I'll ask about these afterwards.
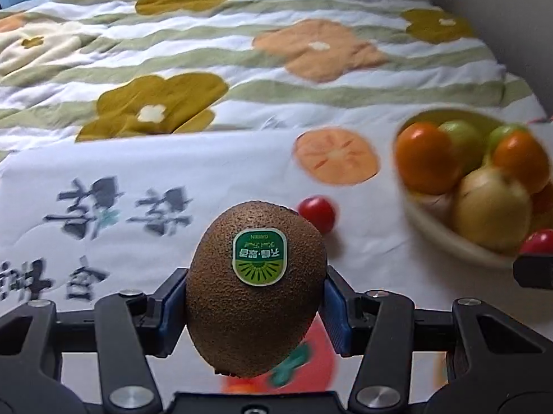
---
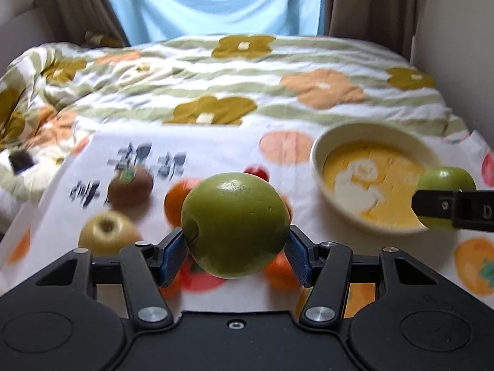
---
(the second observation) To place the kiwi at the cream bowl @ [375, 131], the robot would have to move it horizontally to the right in the image.
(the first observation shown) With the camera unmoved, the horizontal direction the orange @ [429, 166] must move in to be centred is left.
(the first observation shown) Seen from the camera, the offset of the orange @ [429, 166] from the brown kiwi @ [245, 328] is 138 millimeters right, 57 millimeters up and 185 millimeters forward.
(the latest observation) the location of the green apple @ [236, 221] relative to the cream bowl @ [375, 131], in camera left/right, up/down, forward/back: 212 millimeters left, 78 millimeters down and 276 millimeters back
